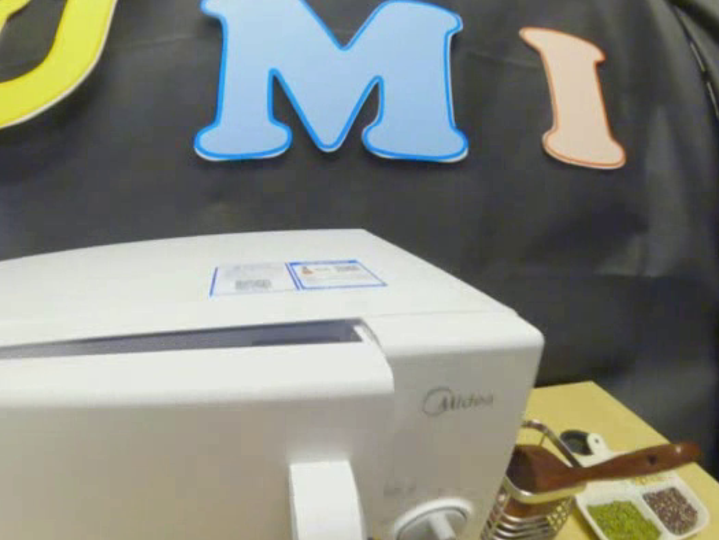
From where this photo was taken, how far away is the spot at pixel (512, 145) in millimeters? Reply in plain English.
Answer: The distance from the camera to the spot at pixel (512, 145) comes out to 603mm.
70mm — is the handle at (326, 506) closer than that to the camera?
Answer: no
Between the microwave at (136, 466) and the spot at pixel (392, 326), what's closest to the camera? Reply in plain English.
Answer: Weighing the microwave at (136, 466) against the spot at pixel (392, 326) for camera distance, the nearer is the microwave at (136, 466).
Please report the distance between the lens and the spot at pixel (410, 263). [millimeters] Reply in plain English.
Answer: The spot at pixel (410, 263) appears at a camera distance of 281mm.
